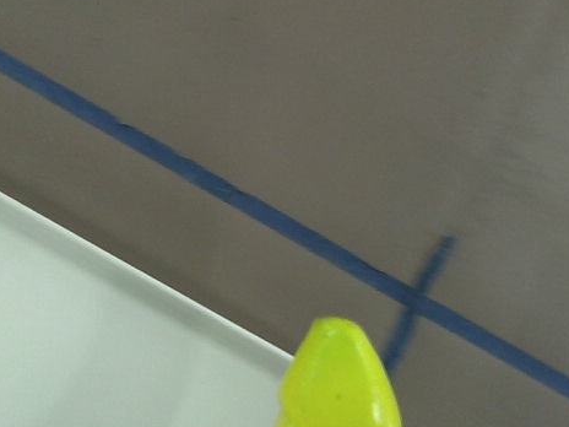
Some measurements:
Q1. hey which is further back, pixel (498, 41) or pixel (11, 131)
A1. pixel (498, 41)

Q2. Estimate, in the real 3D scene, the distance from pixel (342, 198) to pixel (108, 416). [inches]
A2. 6.2

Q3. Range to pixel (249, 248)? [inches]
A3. 11.3

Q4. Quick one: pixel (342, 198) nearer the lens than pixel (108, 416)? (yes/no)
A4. No.

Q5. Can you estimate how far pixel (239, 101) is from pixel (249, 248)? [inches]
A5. 3.0

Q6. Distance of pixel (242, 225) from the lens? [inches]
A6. 11.4

